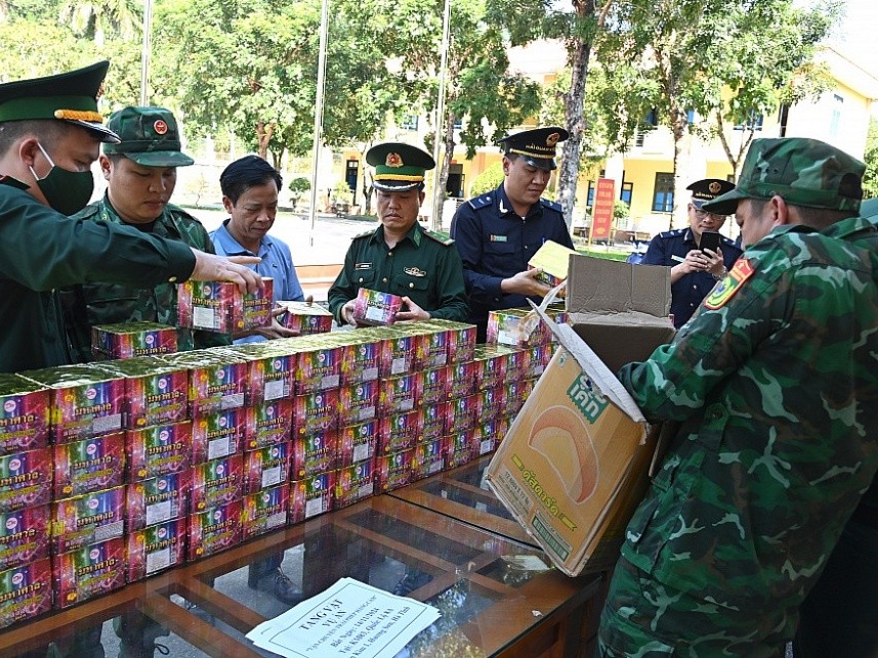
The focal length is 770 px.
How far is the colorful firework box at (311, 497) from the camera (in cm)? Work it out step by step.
Opposite edges: (334, 472), (290, 522)
True size ≈ 15.0 cm
Apparent size = sqrt((334 - 290)^2 + (522 - 472)^2) = 67 px
Depth = focal length * true size / apparent size = 770 * 15.0 / 67 = 172.4 cm
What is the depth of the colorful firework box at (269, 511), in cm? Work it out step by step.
Opposite edges: (287, 483), (244, 537)
True size ≈ 14.8 cm
Apparent size = sqrt((287 - 244)^2 + (537 - 483)^2) = 69 px
Depth = focal length * true size / apparent size = 770 * 14.8 / 69 = 165.2 cm
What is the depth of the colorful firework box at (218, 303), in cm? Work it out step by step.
Opposite edges: (177, 311), (272, 305)
True size ≈ 20.8 cm
Apparent size = sqrt((272 - 177)^2 + (311 - 305)^2) = 95 px
Depth = focal length * true size / apparent size = 770 * 20.8 / 95 = 168.6 cm
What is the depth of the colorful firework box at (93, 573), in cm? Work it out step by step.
Opposite edges: (53, 584), (124, 563)
True size ≈ 13.0 cm
Apparent size = sqrt((124 - 53)^2 + (584 - 563)^2) = 74 px
Depth = focal length * true size / apparent size = 770 * 13.0 / 74 = 135.3 cm
